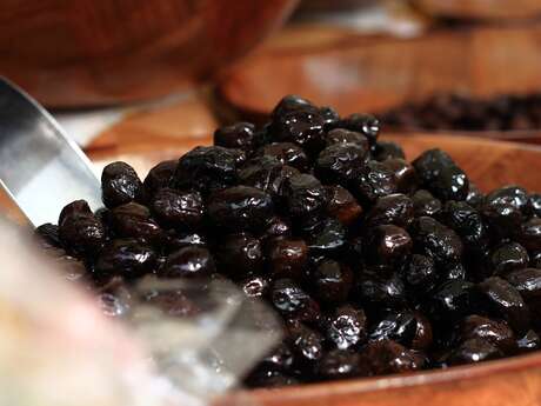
**Question:** Can you estimate how long the dark brown olive at pixel (240, 208) is?
1. 4.3 in
2. 9.3 in
3. 2.0 in
4. 0.9 in
**Answer:** 4.

**Question:** What's the distance to the dark brown olive at pixel (240, 208) from the camera position?
1. 17.6 in
2. 31.2 in
3. 10.0 in
4. 5.7 in
**Answer:** 1.

**Question:** Do you know how wide the dark brown olive at pixel (240, 208) is?
1. 2.5 in
2. 1.2 in
3. 0.6 in
**Answer:** 3.

